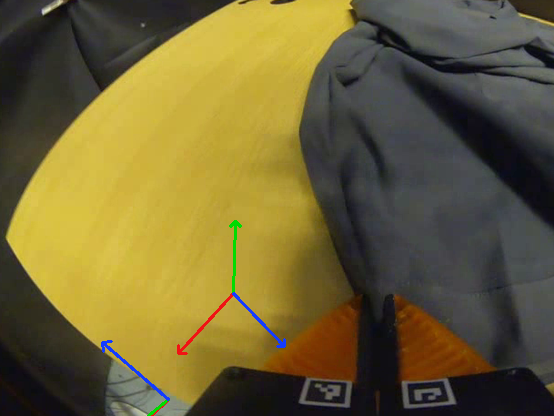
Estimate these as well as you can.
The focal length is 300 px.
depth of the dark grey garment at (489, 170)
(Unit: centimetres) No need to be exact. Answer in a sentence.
The depth of the dark grey garment at (489, 170) is 15 centimeters.
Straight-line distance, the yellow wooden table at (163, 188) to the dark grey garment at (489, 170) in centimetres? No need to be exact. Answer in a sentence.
The yellow wooden table at (163, 188) and the dark grey garment at (489, 170) are 24 centimeters apart.
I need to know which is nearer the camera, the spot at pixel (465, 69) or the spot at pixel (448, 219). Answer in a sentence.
Between the spot at pixel (465, 69) and the spot at pixel (448, 219), the one more in the foreground is the spot at pixel (448, 219).
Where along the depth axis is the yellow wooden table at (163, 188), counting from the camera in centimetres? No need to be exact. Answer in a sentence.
Seen from the camera, the yellow wooden table at (163, 188) lies at a depth of 22 centimeters.
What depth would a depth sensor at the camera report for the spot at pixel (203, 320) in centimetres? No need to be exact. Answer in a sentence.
As far as I can tell, the spot at pixel (203, 320) is 16 centimeters from the camera.
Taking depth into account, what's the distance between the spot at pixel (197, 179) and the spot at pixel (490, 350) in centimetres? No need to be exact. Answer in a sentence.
The straight-line distance between the spot at pixel (197, 179) and the spot at pixel (490, 350) is 23 centimeters.
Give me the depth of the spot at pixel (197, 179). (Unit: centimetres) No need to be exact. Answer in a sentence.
From where the picture was taken, the spot at pixel (197, 179) is about 22 centimeters away.
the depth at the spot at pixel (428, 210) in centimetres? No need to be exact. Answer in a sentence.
The distance between the camera and the spot at pixel (428, 210) comes out to 15 centimeters.
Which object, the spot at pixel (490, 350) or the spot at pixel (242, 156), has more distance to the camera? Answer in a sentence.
Between the spot at pixel (242, 156) and the spot at pixel (490, 350), the one that lies farther from the camera is the spot at pixel (242, 156).
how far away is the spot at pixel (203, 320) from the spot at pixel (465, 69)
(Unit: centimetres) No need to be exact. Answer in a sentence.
The spot at pixel (465, 69) and the spot at pixel (203, 320) are 32 centimeters apart.
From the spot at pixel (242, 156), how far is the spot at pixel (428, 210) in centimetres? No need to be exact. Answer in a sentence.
The vector from the spot at pixel (242, 156) to the spot at pixel (428, 210) has a length of 14 centimeters.
